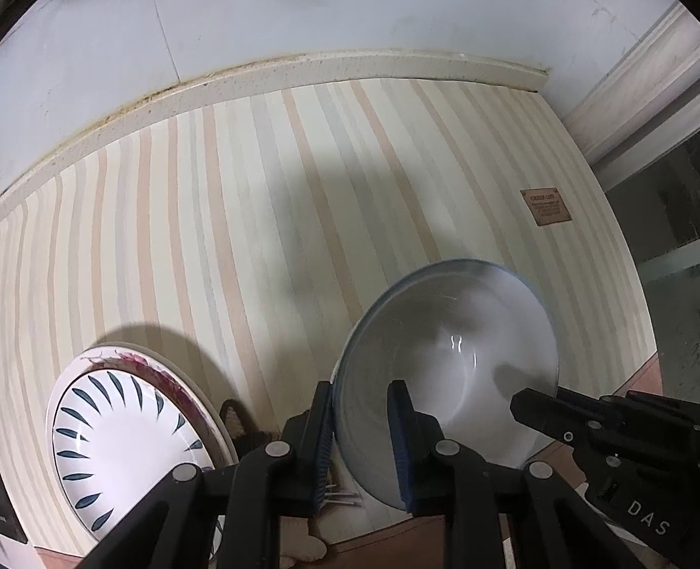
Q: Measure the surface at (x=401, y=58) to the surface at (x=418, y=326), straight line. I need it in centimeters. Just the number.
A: 33.8
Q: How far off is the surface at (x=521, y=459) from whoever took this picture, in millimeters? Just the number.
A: 124
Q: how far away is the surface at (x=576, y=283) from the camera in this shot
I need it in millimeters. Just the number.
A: 288
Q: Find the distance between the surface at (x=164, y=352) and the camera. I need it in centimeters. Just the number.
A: 22.3
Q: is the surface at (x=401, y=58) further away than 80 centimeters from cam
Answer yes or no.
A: No.
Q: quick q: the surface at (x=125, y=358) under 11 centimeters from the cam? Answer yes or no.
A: No.
